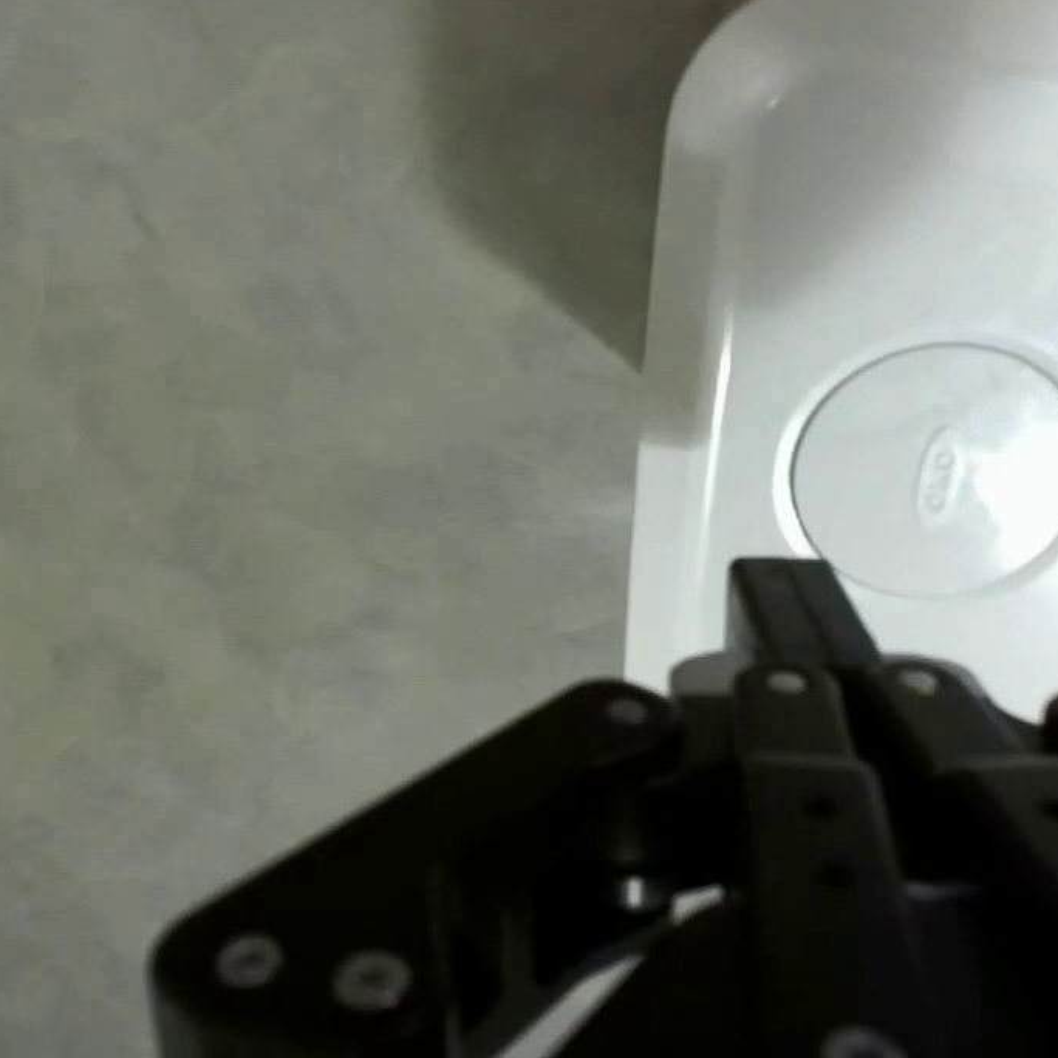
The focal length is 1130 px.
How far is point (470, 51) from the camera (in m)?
0.334
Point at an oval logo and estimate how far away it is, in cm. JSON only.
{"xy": [939, 464], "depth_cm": 34.9}
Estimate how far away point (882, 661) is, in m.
0.132
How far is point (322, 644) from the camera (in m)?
0.456
